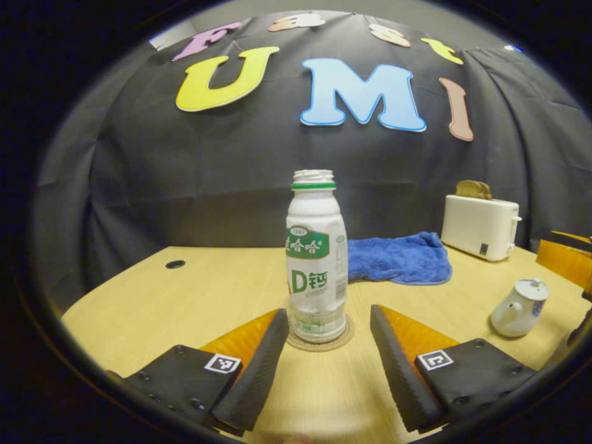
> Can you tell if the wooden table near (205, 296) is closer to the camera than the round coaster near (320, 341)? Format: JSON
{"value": false}
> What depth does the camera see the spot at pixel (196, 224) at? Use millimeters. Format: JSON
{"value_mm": 544}
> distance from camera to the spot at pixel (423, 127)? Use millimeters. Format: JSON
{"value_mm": 455}
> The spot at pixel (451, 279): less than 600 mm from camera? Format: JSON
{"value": true}
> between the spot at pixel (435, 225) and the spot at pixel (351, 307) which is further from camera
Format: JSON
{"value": "spot at pixel (435, 225)"}
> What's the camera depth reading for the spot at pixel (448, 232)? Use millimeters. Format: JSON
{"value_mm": 470}
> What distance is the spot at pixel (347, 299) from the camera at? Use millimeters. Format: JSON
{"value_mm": 285}
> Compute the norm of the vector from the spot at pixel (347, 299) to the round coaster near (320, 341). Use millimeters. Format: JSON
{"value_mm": 115}
